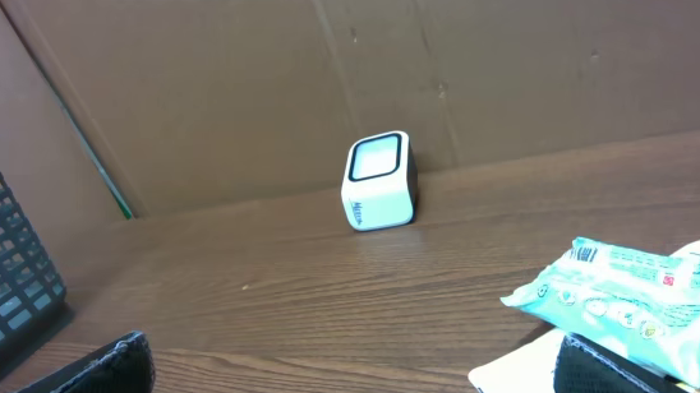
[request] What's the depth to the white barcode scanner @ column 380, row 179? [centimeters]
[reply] about 53.3 cm
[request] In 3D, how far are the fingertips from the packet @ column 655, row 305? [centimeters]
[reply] about 21.8 cm
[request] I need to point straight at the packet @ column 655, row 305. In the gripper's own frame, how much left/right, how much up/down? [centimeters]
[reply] 16.9 cm right / 7.6 cm down
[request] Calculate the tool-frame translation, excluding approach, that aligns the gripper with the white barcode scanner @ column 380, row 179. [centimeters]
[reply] 3.2 cm right / 12.2 cm down
